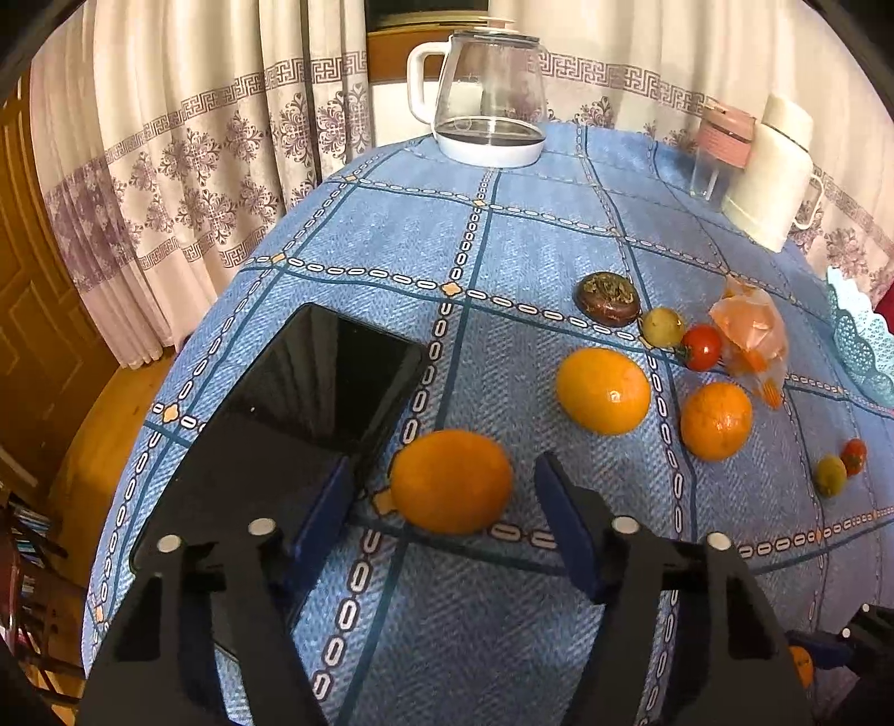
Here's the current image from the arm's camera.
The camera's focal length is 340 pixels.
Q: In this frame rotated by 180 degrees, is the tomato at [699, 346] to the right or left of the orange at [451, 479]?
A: left
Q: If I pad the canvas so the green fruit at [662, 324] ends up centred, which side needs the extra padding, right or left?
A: right
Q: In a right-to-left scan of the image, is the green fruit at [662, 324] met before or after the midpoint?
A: before
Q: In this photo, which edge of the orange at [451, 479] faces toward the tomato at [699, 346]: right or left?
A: right
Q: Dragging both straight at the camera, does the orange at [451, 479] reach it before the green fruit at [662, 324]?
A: yes
